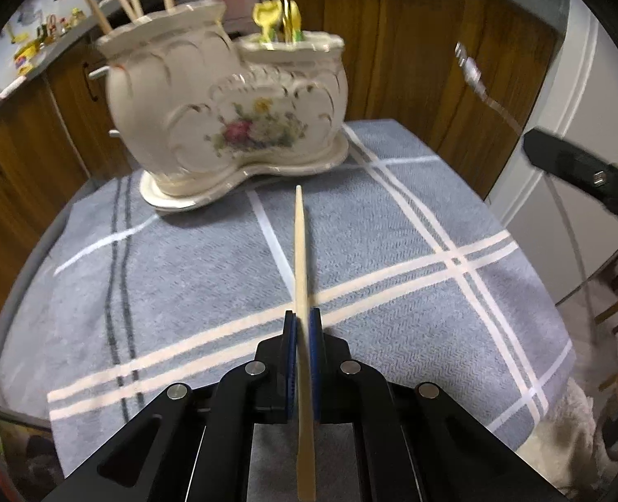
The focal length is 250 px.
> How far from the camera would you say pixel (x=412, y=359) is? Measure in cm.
About 13.0 centimetres.
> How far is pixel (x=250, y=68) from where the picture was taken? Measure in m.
0.123 metres from the camera.
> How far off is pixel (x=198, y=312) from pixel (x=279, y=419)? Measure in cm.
Estimated: 9.9 centimetres.
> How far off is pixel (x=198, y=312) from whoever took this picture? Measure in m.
Depth: 0.142 metres.
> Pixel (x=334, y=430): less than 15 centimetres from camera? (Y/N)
Y
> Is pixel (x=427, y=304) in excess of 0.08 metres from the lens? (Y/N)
Y
